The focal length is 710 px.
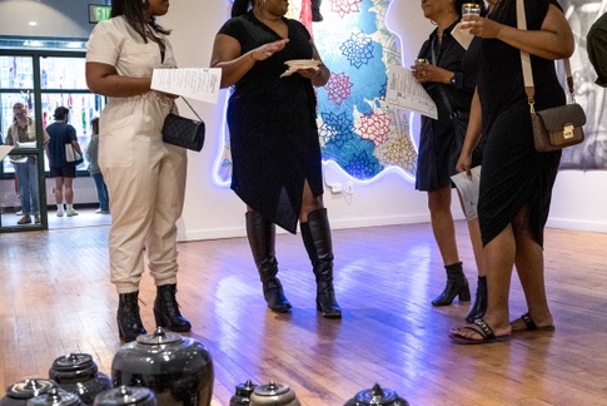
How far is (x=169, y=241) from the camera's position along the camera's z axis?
2742mm

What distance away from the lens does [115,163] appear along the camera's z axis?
2562 mm

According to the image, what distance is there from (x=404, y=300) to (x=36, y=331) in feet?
5.15

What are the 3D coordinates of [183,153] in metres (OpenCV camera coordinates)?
(-0.45, -0.19, 2.75)

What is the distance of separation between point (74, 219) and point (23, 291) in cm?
559

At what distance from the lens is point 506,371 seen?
6.89 ft

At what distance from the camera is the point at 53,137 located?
9.81 meters

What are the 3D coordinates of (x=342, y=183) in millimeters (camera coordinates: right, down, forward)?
(389, -193, 7118)

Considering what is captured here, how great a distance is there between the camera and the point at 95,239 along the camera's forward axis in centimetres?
664

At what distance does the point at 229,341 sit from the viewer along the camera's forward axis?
8.57 feet

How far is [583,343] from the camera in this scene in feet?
7.82

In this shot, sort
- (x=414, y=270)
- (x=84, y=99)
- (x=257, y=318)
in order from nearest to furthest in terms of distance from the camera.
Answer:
(x=257, y=318)
(x=414, y=270)
(x=84, y=99)

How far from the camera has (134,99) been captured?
8.59 ft

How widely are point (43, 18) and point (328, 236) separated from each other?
30.0 ft

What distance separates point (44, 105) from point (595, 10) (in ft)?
27.9

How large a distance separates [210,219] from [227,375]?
4.43 meters

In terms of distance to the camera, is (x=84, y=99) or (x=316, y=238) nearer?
(x=316, y=238)

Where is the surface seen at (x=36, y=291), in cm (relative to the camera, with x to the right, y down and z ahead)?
(-140, 47, 389)

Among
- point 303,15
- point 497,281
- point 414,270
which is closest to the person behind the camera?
point 497,281

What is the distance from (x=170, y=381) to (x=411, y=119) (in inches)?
251

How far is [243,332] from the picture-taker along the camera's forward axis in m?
2.76

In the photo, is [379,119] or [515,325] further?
[379,119]

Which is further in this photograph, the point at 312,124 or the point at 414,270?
the point at 414,270
